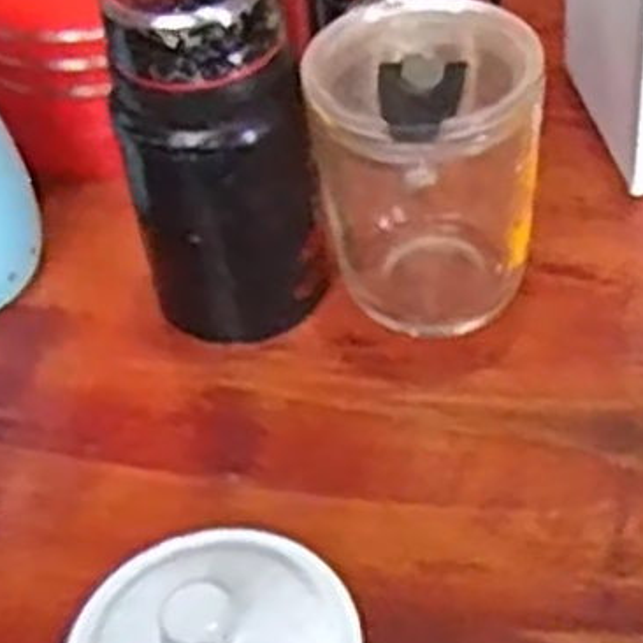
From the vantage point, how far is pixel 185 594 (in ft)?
1.475

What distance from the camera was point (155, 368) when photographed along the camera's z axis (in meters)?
0.572

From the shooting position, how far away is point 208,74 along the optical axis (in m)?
0.479

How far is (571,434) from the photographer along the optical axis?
20.62 inches

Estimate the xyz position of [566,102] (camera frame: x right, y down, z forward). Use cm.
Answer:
(11.7, -10.4, 65.6)

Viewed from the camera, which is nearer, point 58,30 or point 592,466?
point 592,466

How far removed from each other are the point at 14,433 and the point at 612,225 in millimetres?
264

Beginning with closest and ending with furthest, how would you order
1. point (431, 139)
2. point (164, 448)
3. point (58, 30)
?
point (431, 139), point (164, 448), point (58, 30)

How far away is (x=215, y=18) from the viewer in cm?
46.8

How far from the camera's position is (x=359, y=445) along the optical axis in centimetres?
53.2

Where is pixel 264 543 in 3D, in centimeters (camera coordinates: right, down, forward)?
(-1.9, 7.5, 48.2)

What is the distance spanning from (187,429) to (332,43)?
160 mm

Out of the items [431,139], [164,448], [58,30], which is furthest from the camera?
[58,30]

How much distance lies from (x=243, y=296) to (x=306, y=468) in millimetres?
76

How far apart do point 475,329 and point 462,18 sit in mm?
126

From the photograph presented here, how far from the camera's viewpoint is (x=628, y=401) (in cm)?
53.3

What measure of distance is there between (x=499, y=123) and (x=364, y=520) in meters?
0.150

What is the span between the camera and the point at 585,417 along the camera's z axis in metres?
0.529

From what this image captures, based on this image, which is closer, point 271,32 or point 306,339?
point 271,32

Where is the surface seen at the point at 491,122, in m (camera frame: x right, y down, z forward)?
(0.059, -0.070, 0.483)

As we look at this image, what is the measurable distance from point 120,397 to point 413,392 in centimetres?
11.8

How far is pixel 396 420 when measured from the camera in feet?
1.768

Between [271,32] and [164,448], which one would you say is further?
[164,448]
